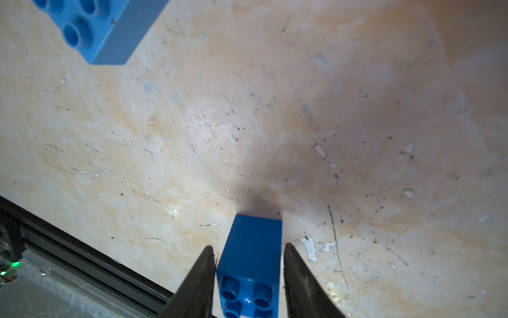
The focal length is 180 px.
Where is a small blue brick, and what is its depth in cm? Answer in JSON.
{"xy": [103, 28], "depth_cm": 7.3}
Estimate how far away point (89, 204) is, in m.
0.15
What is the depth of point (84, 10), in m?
0.07
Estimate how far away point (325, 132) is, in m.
0.09
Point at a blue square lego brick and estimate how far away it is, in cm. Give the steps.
Pixel: (249, 264)
Edges: (218, 265), (280, 268)
Size in the image = √((280 − 218)² + (268 − 265)²) = 62 px
Physical size ≈ 3.1 cm
Distance from the camera = focal length × physical size / size in the image = 180 × 3.1 / 62 = 9.0 cm
